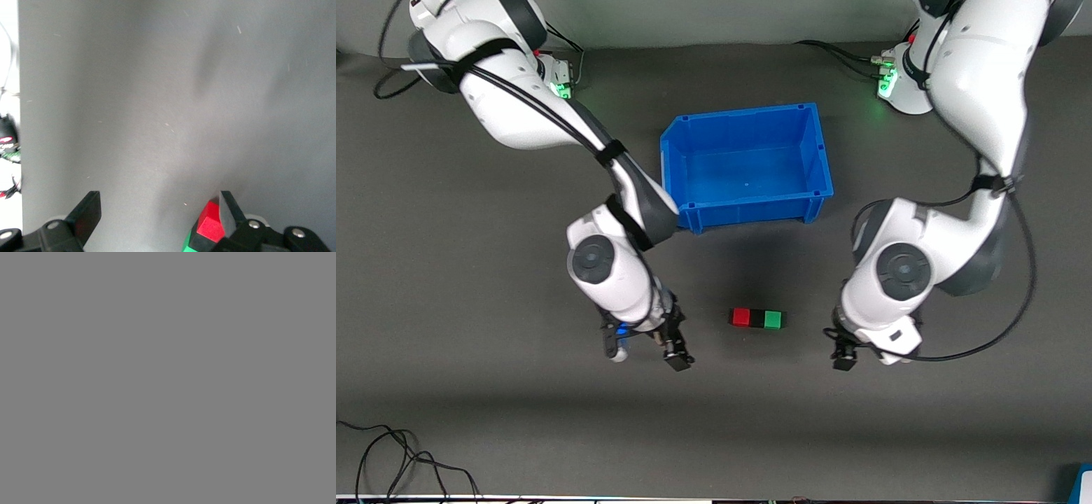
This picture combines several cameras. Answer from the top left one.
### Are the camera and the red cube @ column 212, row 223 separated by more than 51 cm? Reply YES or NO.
NO

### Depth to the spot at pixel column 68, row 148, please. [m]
about 0.347 m

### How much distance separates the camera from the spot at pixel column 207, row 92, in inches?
about 10.2 in

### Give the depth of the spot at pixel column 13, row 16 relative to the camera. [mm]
about 296 mm

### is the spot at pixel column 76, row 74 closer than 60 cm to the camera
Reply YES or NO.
YES

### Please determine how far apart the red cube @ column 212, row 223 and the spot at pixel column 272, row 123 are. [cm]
about 15.8 cm

